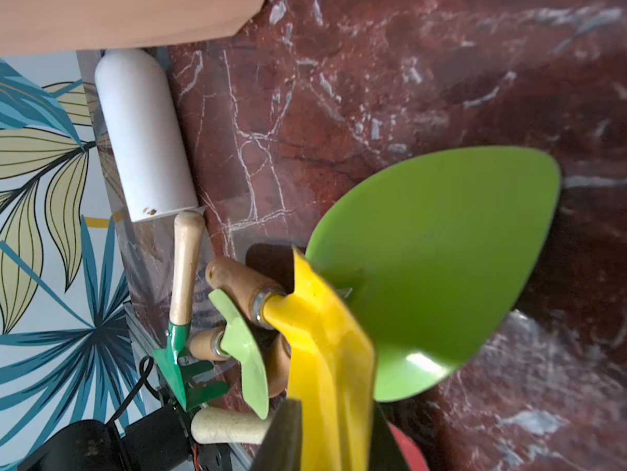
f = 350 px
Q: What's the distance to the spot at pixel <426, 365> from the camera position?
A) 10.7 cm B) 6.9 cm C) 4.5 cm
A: A)
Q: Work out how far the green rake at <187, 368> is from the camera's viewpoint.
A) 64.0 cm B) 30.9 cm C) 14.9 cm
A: B)
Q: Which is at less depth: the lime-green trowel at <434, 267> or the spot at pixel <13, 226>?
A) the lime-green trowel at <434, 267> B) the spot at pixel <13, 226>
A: A)
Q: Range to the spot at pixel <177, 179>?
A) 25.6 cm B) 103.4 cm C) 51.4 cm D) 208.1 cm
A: A)
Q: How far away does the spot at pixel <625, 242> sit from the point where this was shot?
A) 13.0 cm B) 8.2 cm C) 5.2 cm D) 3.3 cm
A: B)
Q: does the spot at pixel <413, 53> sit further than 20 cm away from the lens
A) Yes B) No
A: B)
